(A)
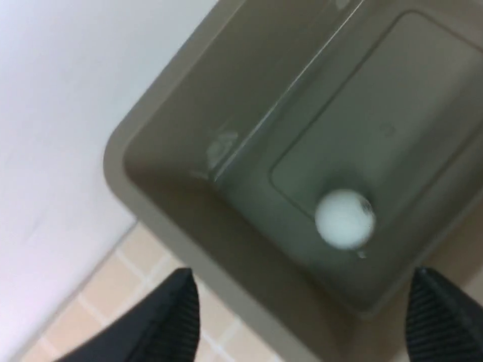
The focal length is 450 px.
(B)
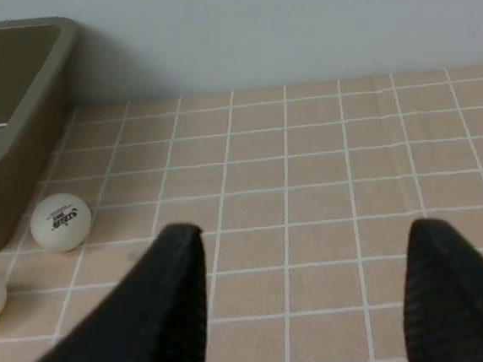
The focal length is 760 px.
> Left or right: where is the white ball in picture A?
right
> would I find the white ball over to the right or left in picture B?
left
